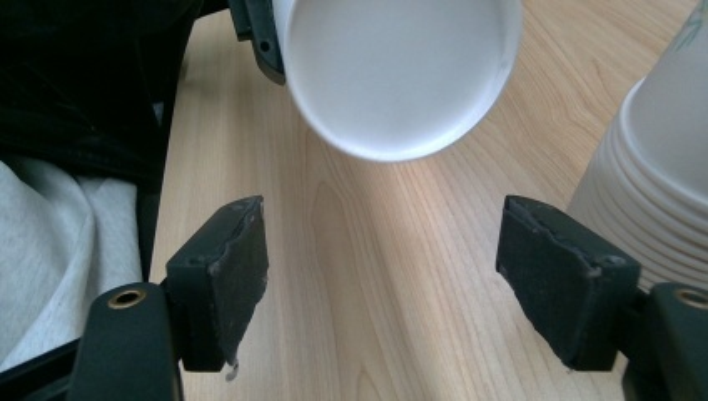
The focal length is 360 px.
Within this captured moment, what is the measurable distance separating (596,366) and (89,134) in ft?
1.270

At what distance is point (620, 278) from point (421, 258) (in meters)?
0.144

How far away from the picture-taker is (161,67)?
377mm

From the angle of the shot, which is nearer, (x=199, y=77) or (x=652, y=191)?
(x=652, y=191)

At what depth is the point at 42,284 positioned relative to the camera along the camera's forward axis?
0.769 feet

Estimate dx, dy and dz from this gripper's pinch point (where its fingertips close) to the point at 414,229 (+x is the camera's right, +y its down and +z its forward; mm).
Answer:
(29, 9, 108)

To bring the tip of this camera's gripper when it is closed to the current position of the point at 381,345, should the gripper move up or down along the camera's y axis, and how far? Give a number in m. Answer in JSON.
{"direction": "down", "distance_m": 0.066}

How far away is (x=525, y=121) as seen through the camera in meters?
0.253

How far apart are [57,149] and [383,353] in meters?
0.319

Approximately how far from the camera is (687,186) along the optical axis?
0.097 m

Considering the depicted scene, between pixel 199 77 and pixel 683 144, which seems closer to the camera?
pixel 683 144

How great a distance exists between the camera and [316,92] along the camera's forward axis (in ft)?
0.335

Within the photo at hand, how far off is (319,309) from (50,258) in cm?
19.7

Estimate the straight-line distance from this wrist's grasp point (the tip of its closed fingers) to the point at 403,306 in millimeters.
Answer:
98

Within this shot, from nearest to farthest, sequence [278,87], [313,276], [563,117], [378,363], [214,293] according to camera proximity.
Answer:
1. [214,293]
2. [378,363]
3. [313,276]
4. [563,117]
5. [278,87]

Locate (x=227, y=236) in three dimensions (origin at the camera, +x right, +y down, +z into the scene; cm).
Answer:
(-2.7, 0.8, 7.9)

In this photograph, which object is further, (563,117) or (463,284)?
(563,117)

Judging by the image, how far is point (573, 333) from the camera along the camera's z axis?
7.2cm

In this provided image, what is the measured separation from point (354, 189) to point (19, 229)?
0.760 ft

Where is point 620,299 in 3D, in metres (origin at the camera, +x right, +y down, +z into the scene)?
(0.050, 0.019, 0.067)

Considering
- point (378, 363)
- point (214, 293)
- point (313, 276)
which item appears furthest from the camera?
point (313, 276)

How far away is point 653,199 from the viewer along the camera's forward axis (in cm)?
10.6

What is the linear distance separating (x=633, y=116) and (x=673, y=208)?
0.030m

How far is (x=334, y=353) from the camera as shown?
18.8cm

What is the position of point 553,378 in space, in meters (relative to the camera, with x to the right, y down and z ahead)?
(0.091, 0.080, 0.163)

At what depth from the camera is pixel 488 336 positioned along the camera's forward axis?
17.8 cm

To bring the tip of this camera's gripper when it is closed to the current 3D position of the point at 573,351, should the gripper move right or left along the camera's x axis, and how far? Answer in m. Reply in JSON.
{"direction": "right", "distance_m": 0.036}
